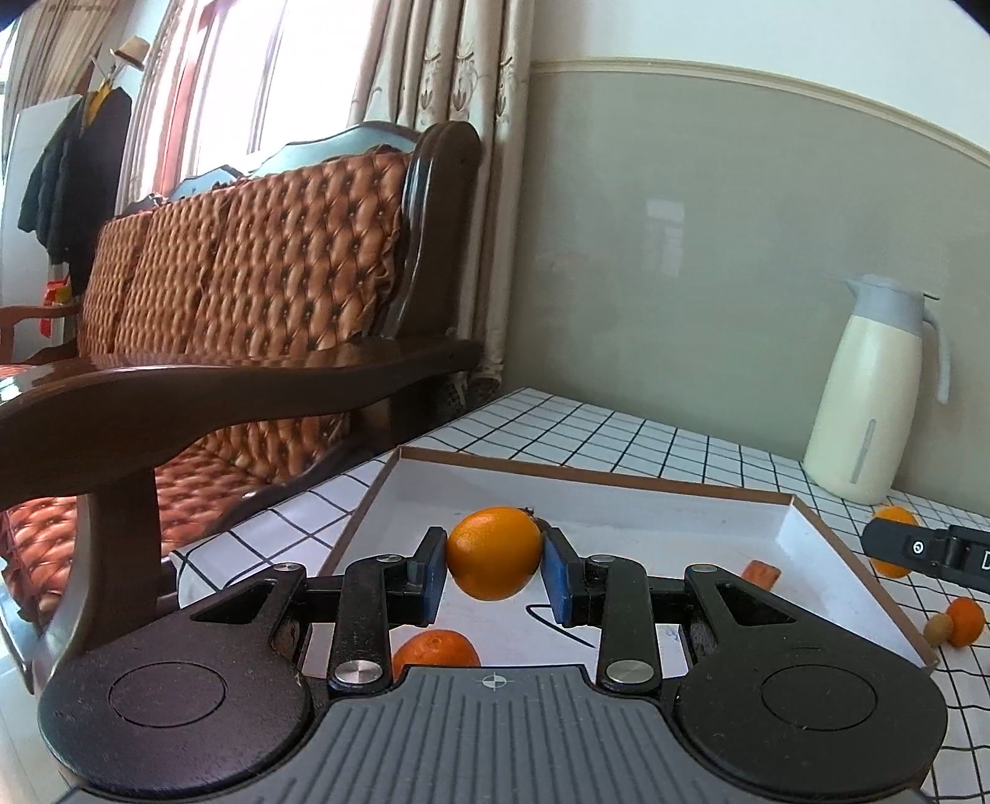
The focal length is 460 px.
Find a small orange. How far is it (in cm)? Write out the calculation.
Location: (496, 548)
Edge pixels: (494, 508), (494, 600)
Size in the image = 600 − 508 = 92 px
Real size ≈ 2.8 cm
Depth = focal length × real size ÷ size in the image = 460 × 2.8 ÷ 92 = 14.0 cm
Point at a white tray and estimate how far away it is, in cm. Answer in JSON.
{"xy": [668, 526], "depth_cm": 34.2}
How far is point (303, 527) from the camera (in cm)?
29.8
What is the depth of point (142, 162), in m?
1.120
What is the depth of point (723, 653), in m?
0.061
